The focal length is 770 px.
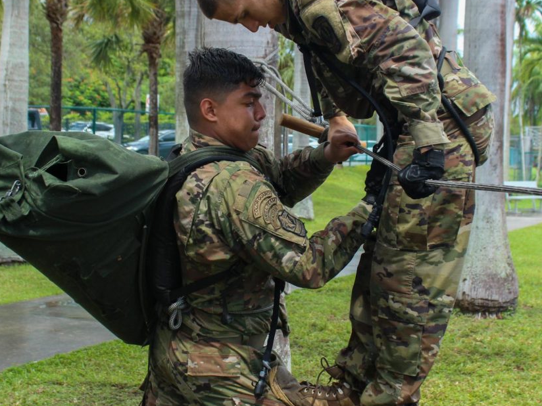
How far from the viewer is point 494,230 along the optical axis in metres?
7.24

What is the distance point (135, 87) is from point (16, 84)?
118ft

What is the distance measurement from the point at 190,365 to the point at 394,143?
3.57 ft

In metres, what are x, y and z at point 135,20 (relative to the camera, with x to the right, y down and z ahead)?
(-3.21, -4.32, 18.36)

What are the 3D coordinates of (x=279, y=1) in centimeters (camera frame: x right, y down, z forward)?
(3, -74, 283)

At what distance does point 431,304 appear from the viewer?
9.15ft

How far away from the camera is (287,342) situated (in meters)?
4.19

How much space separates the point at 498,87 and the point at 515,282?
1.88m

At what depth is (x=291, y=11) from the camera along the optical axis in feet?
9.23

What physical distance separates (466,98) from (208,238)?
3.53 feet

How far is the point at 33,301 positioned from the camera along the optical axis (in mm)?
7870

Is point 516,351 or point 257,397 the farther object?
point 516,351

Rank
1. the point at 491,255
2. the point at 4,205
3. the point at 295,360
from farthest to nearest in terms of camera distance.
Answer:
the point at 491,255
the point at 295,360
the point at 4,205

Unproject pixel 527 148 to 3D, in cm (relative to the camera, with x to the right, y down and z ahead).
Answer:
(1254, -265, 3737)

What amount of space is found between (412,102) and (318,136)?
101 centimetres

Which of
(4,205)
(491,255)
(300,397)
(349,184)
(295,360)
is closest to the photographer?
(4,205)

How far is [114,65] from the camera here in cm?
3700

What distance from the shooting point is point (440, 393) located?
15.8ft

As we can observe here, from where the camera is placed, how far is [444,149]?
2.64 metres

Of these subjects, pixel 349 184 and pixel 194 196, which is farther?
pixel 349 184

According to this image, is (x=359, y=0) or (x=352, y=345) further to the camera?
(x=352, y=345)

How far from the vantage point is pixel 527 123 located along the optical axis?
2267 inches

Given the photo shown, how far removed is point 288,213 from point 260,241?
0.16 m
